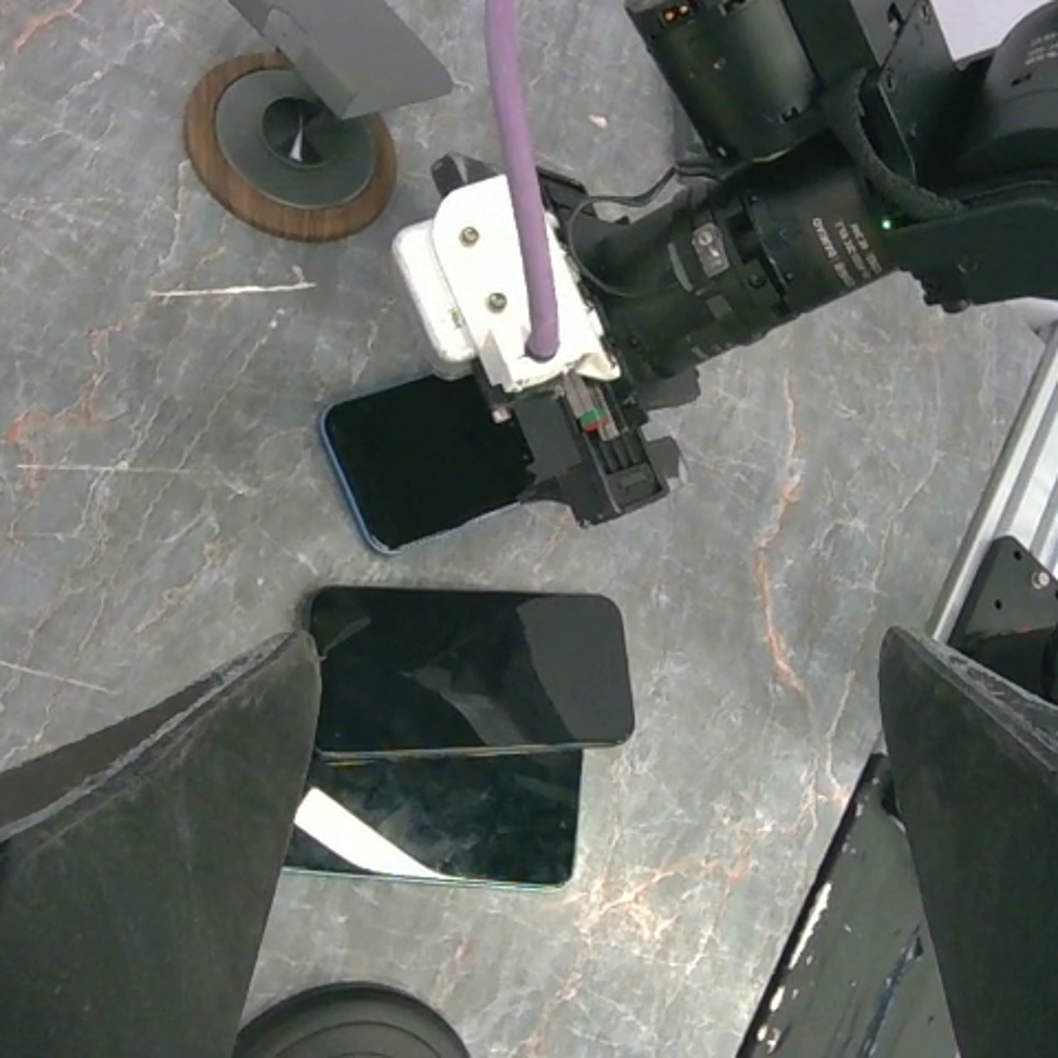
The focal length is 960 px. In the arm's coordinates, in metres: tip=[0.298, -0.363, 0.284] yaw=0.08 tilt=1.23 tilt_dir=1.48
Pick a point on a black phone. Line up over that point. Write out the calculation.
Black phone: at (452, 821)
Going straight down, the gripper lands at: (317, 766)
Error right in the picture ≈ 0.055 m
Error up in the picture ≈ -0.020 m
Picture right, in the arm's axes = (cos(yaw), sin(yaw)) = (cos(0.08), sin(0.08)) = (0.997, 0.080)
Picture up, in the arm's axes = (-sin(yaw), cos(yaw)) = (-0.080, 0.997)
Move = error right · picture right + error up · picture up = 0.055 · (0.997, 0.080) + (-0.020) · (-0.080, 0.997) = (0.056, -0.016) m
Goal = tip + move = (0.298, -0.363) + (0.056, -0.016) = (0.354, -0.379) m
Length of the move = √(0.056² + (-0.016)²) = 0.058 m
Lined up before moving (within 0.02 m)? 0.058 ≥ 0.02, so no
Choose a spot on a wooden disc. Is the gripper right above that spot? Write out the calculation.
Wooden disc: at (309, 225)
Going straight down, the gripper lands at: (317, 766)
Error right in the picture ≈ -0.027 m
Error up in the picture ≈ 0.236 m
Picture right, in the arm's axes = (cos(yaw), sin(yaw)) = (cos(0.08), sin(0.08)) = (0.997, 0.080)
Picture up, in the arm's axes = (-sin(yaw), cos(yaw)) = (-0.080, 0.997)
Move = error right · picture right + error up · picture up = -0.027 · (0.997, 0.080) + 0.236 · (-0.080, 0.997) = (-0.046, 0.233) m
Goal = tip + move = (0.298, -0.363) + (-0.046, 0.233) = (0.252, -0.130) m
Length of the move = √((-0.046)² + 0.233²) = 0.237 m
Lined up (within 0.02 m)? 0.237 ≥ 0.02, so no
